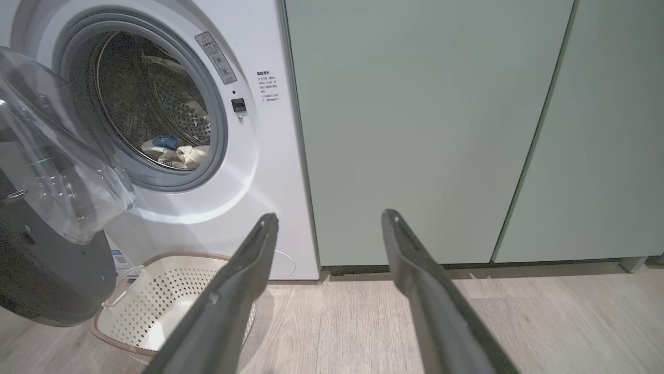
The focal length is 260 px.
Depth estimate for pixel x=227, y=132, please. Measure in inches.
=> Somewhere near 19.3 inches.
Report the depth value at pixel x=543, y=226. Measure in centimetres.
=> The camera is 56.0 centimetres from pixel x=543, y=226.
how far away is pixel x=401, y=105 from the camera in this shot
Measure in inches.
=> The camera is 17.0 inches from pixel x=401, y=105.
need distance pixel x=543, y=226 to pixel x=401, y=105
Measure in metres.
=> The distance is about 0.448 metres.
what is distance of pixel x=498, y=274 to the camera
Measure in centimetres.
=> 70.3 centimetres.
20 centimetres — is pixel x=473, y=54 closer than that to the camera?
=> no
